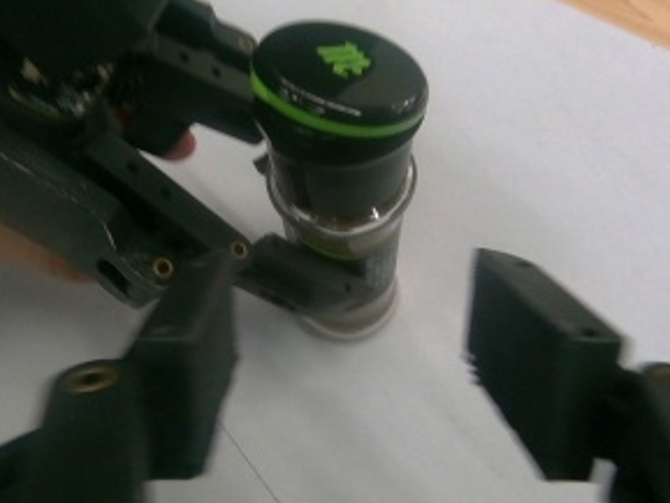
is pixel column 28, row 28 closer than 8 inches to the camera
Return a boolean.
True
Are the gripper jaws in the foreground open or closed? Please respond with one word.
Open
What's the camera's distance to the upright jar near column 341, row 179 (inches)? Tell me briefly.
It's about 4.6 inches away.
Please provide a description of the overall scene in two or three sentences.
A cylindrical container with a dark lid bearing a green band and a green emblem stands on a pale surface. A dark mechanical gripper reaches in from the left and appears to hold the container, while two blurred dark jaws are visible in the foreground. A wood-toned area is visible in the upper right corner.
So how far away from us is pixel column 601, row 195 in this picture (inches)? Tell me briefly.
9.1 inches, roughly.
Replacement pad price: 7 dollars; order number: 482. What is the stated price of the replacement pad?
7 dollars
